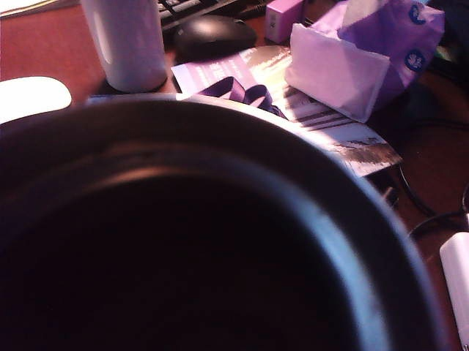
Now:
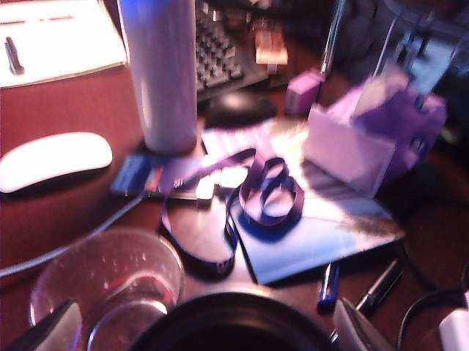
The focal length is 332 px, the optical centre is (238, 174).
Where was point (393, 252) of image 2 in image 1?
[389, 179]
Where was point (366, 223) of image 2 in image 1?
[358, 149]
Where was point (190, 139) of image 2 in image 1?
[158, 73]
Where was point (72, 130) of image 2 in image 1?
[24, 73]
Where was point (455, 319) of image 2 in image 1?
[456, 242]
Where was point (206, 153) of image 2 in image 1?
[179, 89]
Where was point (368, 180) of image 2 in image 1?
[361, 102]
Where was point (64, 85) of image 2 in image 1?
[12, 24]
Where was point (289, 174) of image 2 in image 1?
[273, 103]
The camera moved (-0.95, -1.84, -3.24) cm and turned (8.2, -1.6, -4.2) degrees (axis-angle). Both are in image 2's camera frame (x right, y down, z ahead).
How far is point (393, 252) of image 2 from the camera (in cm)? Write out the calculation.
Same point in image 1: (389, 179)
Lens distortion: small
Without the rotation = (389, 179) rotated by (-8.2, 1.6, 4.2) degrees = (400, 239)
Shift in y = 239 − 252 = -13 px
Pixels from centre = 239 − 174 = 65 px
Depth = (focal length × move down − pixels from centre × move ahead) / shift = (332 × (-1.84) − 65 × (-3.24)) / (-13) = (-610.88 − (-210.6)) / (-13) = -400.28 / (-13) = 30.8 cm
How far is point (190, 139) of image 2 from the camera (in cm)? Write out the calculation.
Same point in image 1: (158, 73)
Lens distortion: small
Without the rotation = (158, 73) rotated by (-8.2, 1.6, 4.2) degrees = (176, 119)
Shift in y = 119 − 139 = -20 px
Pixels from centre = 119 − 174 = -55 px
Depth = (focal length × move down − pixels from centre × move ahead) / shift = (332 × (-1.84) − (-55) × (-3.24)) / (-20) = (-610.88 − 178.2) / (-20) = -789.08 / (-20) = 39.5 cm
